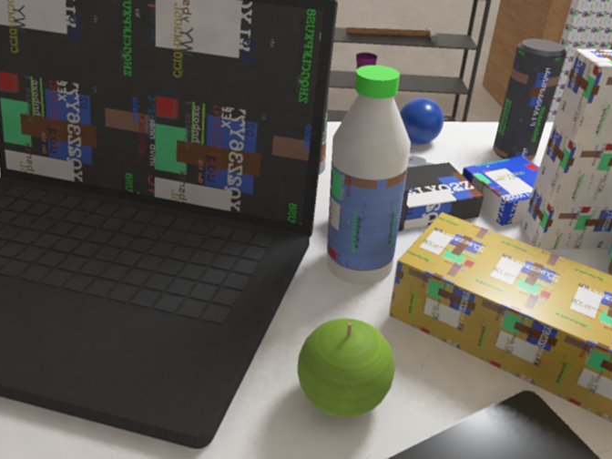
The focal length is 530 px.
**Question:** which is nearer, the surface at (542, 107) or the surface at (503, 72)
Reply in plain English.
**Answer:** The surface at (542, 107), it seems.

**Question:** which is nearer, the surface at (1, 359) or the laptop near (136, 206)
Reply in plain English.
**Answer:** The surface at (1, 359) is nearer.

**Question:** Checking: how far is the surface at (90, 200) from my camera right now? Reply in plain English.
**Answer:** About 516 mm from the camera.

